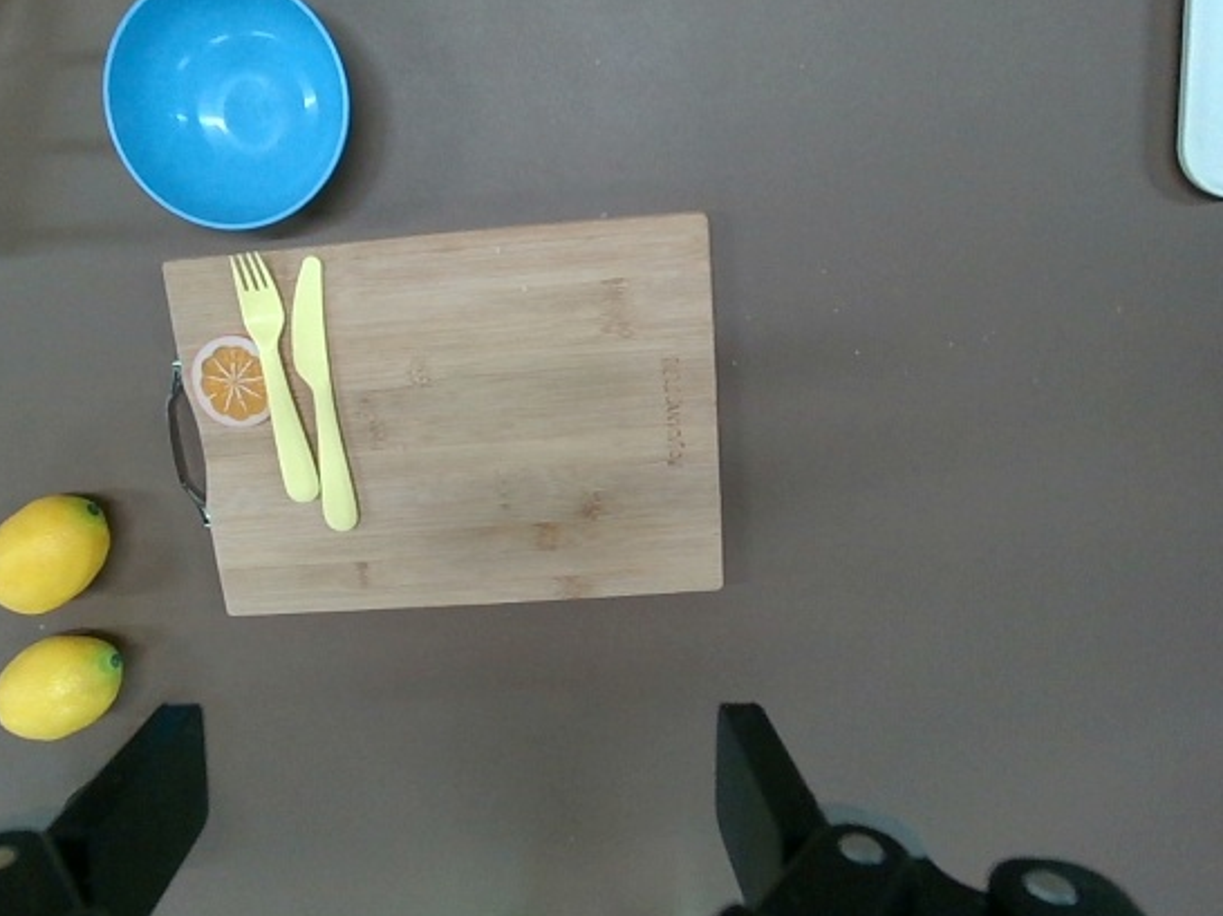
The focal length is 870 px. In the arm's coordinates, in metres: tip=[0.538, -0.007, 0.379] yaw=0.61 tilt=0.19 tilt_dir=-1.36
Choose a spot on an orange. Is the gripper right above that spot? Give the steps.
Orange: pixel (229, 386)
Where the gripper would land: (546, 334)
Gap right in the image: about -0.199 m
Gap up in the image: about -0.030 m
Image right, in the arm's axes = (cos(yaw), sin(yaw)) = (cos(0.61), sin(0.61)) = (0.820, 0.573)
Image up, in the arm's axes = (-sin(yaw), cos(yaw)) = (-0.573, 0.820)
Move = gap right * image right + gap up * image up = -0.199 * (0.820, 0.573) + (-0.030) * (-0.573, 0.820) = (-0.146, -0.139) m
Goal = tip + move = (0.538, -0.007) + (-0.146, -0.139) = (0.392, -0.146) m
Distance to move = sqrt((-0.146)^2 + (-0.139)^2) = 0.202 m
Lined up (within 0.02 m)? 0.202 >= 0.02, so no
